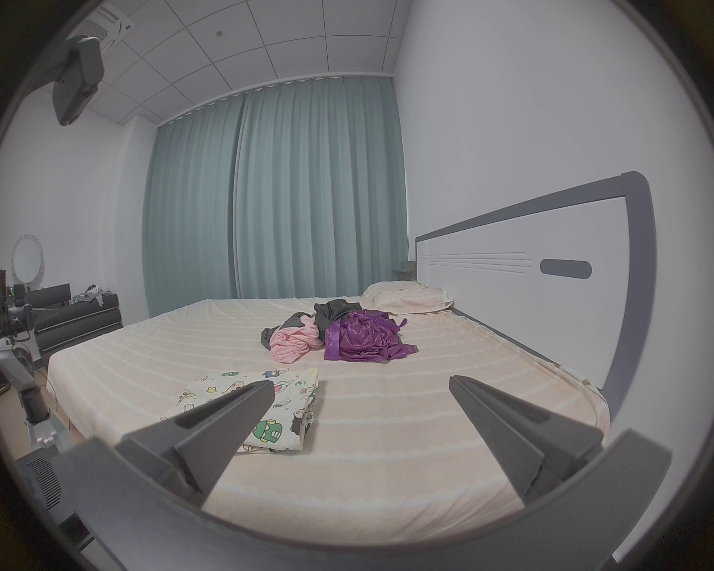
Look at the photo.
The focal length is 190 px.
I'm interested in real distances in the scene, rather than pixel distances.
The spot at x=353, y=172 and the spot at x=510, y=284 are 1708 mm apart.
Between the spot at x=474, y=197 and the spot at x=461, y=317, the distance is 532 mm.
The estimated depth of the spot at x=438, y=424 from the camera is 289 mm.
The picture puts the spot at x=474, y=197 at a depth of 701 mm.
Measured point to point, the spot at x=275, y=239 and the spot at x=296, y=256 are 272 mm apart.
